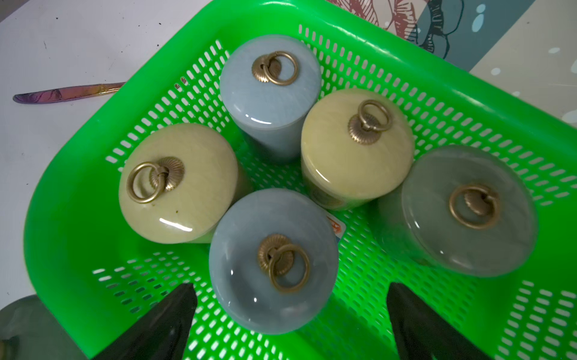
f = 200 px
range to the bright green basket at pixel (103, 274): 13.2 cm.
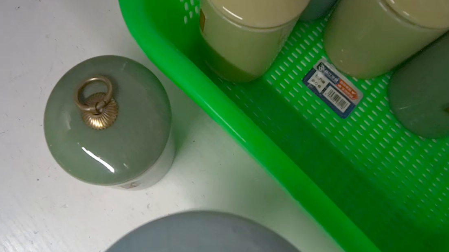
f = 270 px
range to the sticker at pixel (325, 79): 27.4 cm.
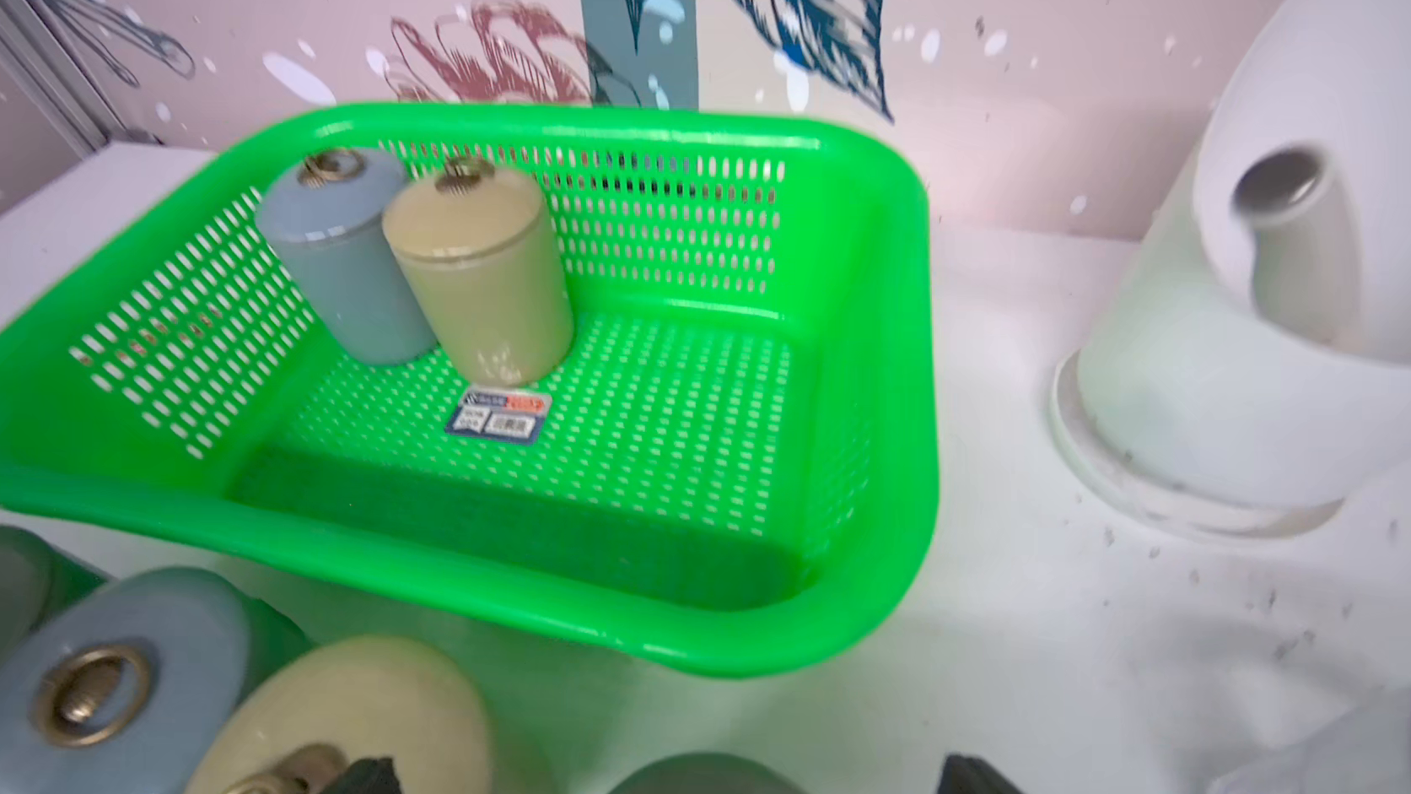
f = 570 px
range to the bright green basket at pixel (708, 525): 27.2 cm.
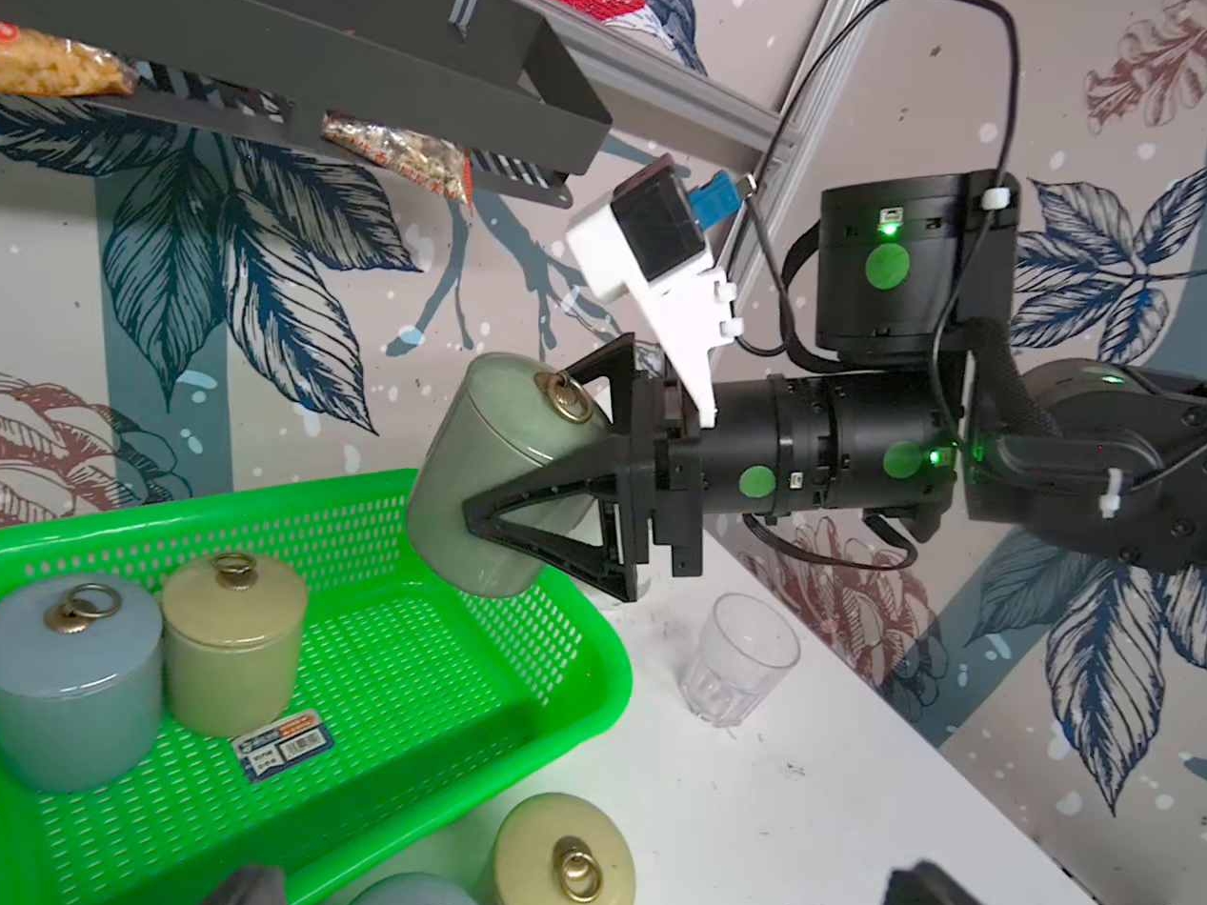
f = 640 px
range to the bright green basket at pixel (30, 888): 32.1 cm.
